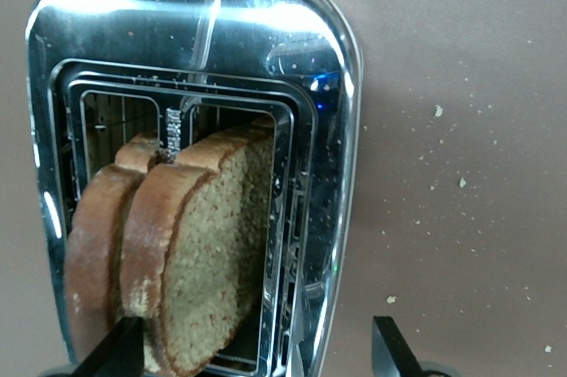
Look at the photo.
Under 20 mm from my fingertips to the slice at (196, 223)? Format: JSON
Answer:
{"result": false}
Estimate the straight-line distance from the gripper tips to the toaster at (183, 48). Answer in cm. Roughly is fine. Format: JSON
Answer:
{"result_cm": 12}
